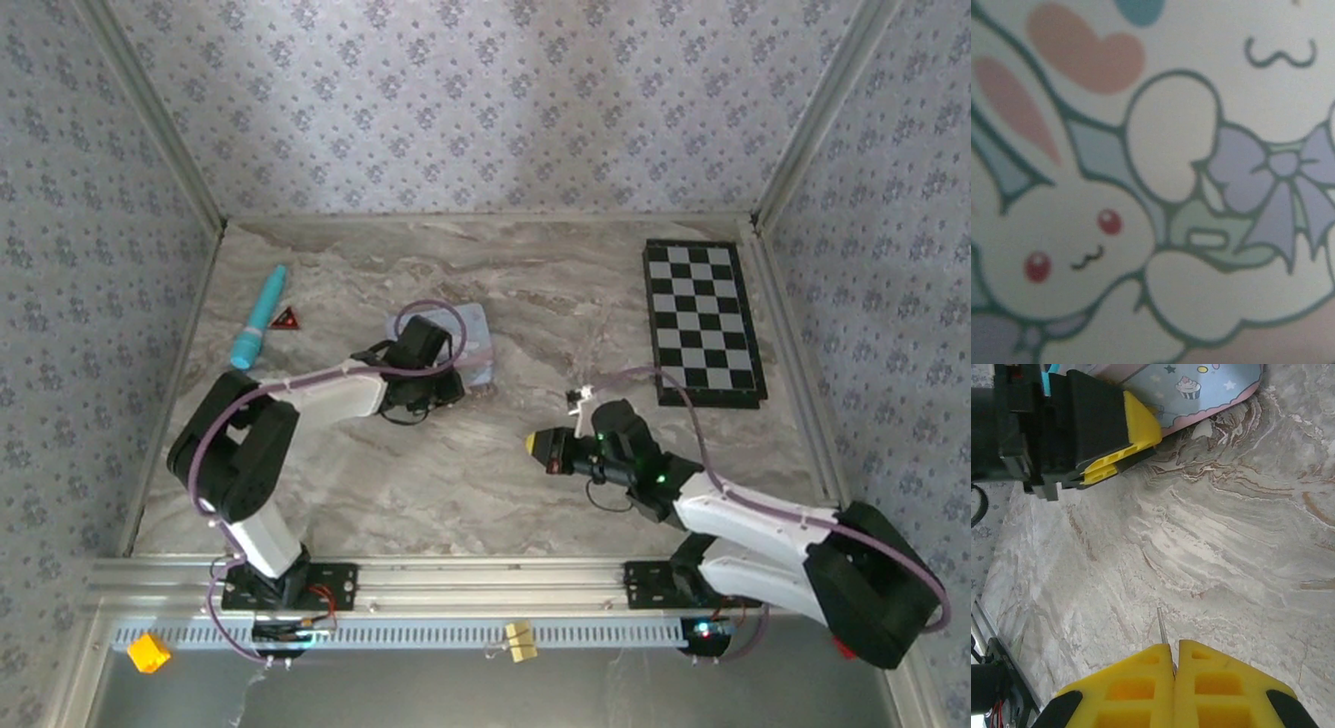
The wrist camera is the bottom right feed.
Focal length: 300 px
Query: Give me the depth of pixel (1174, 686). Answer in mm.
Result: Maybe 65 millimeters.
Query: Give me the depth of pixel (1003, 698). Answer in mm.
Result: Maybe 387 millimeters.
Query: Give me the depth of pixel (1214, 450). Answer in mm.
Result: Maybe 213 millimeters.
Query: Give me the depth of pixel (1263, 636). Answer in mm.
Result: Maybe 155 millimeters.
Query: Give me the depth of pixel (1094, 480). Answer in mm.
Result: Maybe 225 millimeters.
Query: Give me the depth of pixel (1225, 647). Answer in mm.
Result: Maybe 170 millimeters.
